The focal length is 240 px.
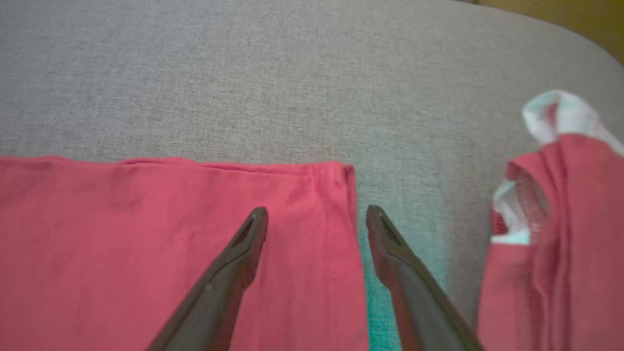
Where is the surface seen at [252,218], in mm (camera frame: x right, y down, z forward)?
(-24, 18, 97)

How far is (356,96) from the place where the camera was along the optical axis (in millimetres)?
142

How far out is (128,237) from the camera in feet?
0.345

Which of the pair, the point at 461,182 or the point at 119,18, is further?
the point at 119,18

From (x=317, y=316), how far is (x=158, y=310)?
0.064 meters

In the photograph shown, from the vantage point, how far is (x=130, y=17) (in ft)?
0.535

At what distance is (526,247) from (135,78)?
20.8 centimetres

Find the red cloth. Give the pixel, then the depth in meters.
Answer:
(143, 234), 0.106 meters

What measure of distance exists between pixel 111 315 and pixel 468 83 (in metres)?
0.219

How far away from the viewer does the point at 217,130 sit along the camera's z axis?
12.7 centimetres

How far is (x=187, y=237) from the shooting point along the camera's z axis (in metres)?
0.105

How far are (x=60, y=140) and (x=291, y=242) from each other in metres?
0.129

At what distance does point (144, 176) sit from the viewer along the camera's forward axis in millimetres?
116

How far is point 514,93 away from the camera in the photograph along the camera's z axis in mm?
153

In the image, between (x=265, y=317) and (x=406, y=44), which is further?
(x=406, y=44)

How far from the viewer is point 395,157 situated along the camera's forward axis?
127 millimetres

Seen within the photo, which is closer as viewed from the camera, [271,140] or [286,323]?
[286,323]

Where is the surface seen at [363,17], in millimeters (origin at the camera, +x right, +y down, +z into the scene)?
(36, -109, 175)
